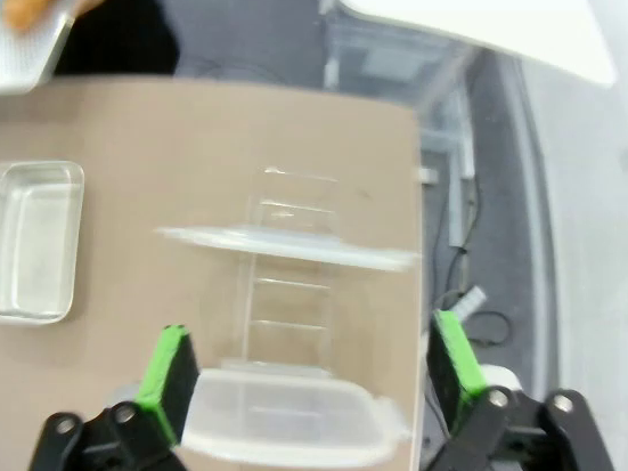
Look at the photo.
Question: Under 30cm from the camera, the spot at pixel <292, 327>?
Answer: no

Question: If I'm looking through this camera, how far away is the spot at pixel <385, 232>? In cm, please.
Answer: 50.4

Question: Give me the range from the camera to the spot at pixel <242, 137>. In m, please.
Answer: 0.506

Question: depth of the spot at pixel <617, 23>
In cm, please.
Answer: 107.4

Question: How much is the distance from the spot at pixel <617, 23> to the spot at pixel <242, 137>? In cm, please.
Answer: 147.0

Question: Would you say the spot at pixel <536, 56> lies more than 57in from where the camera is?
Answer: no

